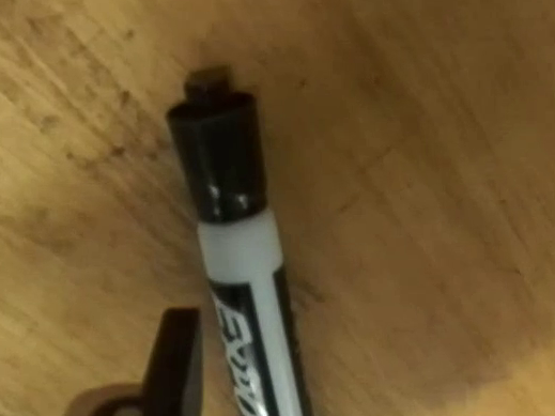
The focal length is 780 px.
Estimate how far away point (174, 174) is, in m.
0.170
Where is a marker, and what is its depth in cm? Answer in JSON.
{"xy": [213, 120], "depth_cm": 14.9}
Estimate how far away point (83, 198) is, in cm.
17.0
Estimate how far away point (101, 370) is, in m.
0.187
